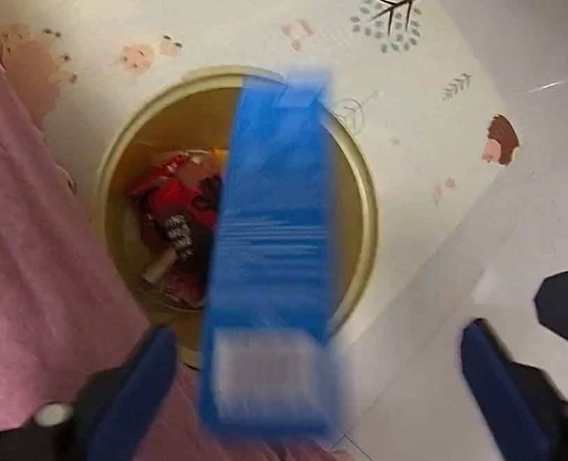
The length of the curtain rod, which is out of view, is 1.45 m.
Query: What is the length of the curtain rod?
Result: 1.45 m
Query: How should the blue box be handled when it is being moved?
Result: Grip it gently by its sides so that the packaging is not crushed.
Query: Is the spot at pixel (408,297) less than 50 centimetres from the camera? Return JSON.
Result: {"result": false}
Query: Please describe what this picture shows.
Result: A blurred blue box is seen above a round gold-coloured container holding red wrapped items, which rests on a patterned mat beside a pink cloth.
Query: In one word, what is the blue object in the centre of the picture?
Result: Box
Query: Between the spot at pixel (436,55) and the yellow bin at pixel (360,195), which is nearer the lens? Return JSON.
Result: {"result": "yellow bin at pixel (360,195)"}
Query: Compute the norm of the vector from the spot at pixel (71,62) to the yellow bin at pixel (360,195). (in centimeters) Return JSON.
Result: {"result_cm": 47.3}
